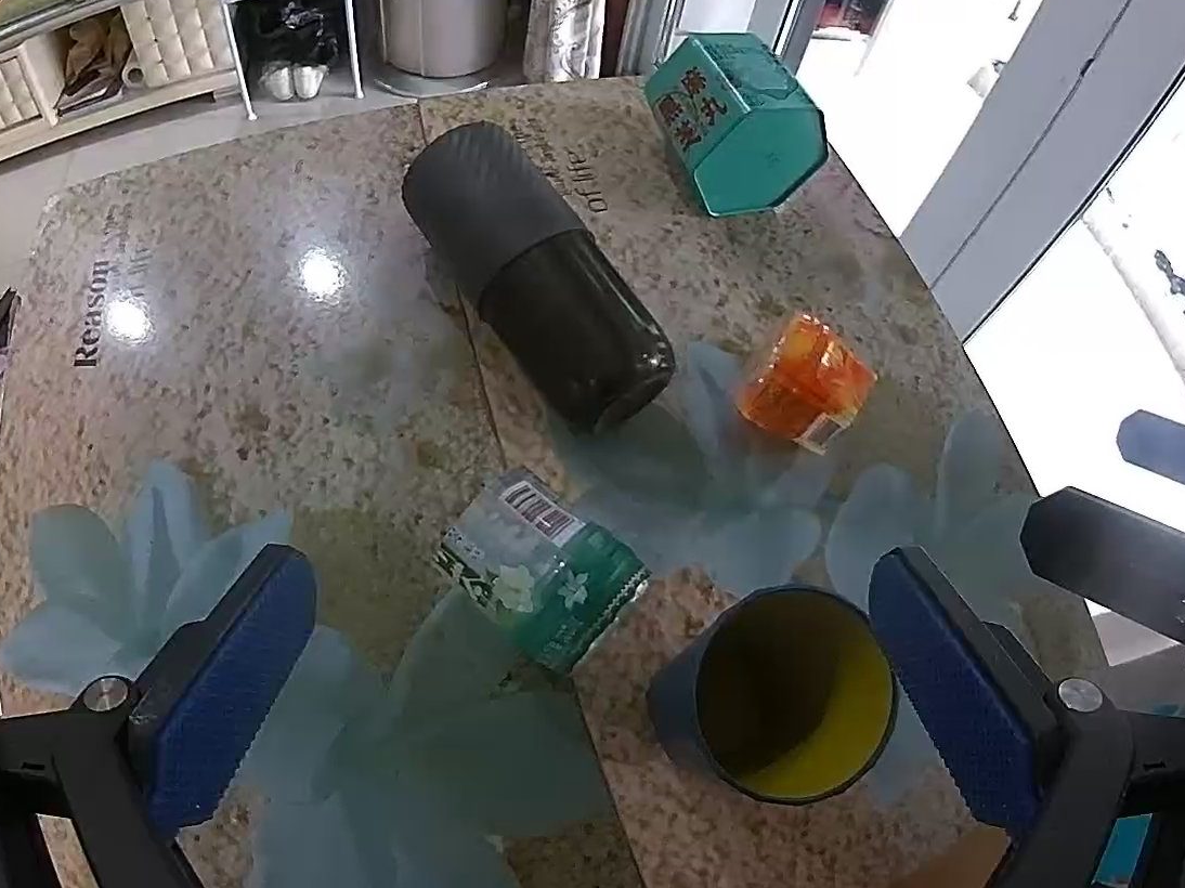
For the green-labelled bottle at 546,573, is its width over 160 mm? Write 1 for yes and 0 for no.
0

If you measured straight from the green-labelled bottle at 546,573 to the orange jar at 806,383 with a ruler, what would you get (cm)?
15.8 cm or so.

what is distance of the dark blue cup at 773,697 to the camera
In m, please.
Roughly 0.277 m from the viewpoint.

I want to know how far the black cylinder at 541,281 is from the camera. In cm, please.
Approximately 31.8 cm.

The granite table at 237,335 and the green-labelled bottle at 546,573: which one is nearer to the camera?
The green-labelled bottle is nearer the lens.

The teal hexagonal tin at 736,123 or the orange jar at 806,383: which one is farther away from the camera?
The teal hexagonal tin, by depth.

